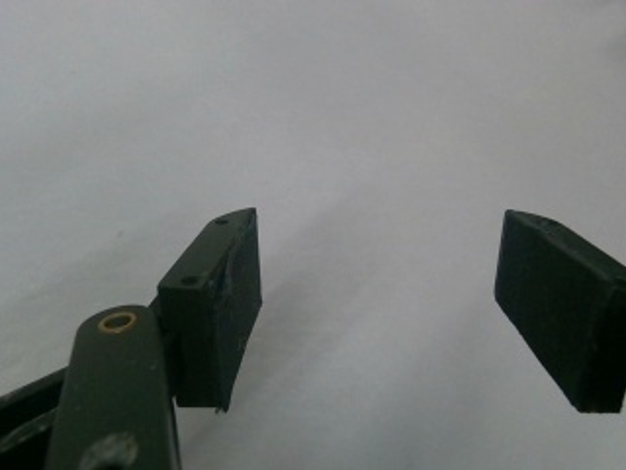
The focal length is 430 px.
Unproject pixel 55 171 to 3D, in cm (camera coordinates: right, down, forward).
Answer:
(-8.2, -2.0, 14.1)

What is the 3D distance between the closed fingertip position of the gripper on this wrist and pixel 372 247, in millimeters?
46

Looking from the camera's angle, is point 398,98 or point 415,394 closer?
point 415,394

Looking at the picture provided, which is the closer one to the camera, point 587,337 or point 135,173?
point 587,337

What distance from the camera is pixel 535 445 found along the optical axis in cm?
13.8

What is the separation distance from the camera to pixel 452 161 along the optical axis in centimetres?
18.4

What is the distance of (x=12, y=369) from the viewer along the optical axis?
116mm

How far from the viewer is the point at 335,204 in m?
0.160

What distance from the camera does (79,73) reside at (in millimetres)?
158

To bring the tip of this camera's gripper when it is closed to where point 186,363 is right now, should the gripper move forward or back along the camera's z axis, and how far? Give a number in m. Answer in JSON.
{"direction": "back", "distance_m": 0.040}

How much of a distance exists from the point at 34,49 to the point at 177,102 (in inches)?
2.04

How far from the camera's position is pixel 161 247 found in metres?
0.138

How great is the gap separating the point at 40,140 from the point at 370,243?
0.117 metres

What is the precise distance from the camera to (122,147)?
0.150 meters

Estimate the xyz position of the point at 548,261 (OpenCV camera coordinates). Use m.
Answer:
(0.047, 0.005, 0.082)

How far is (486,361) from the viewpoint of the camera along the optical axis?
14.7 centimetres

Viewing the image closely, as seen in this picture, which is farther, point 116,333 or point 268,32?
point 268,32

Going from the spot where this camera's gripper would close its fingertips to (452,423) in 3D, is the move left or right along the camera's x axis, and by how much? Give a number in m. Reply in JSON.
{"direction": "right", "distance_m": 0.029}

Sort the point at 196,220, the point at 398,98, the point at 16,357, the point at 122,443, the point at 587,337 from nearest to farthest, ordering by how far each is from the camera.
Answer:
the point at 122,443 < the point at 587,337 < the point at 16,357 < the point at 196,220 < the point at 398,98

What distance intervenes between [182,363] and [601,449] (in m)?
0.153

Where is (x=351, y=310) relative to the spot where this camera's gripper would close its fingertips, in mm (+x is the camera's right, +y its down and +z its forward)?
(-3, 23, 33)

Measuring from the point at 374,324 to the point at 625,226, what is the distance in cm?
14.2

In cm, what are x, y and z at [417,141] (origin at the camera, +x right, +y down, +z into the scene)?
(4.6, -4.1, 18.3)

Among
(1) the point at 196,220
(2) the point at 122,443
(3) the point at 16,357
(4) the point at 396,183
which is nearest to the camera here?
(2) the point at 122,443

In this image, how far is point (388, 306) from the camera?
148mm

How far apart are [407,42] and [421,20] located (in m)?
0.022
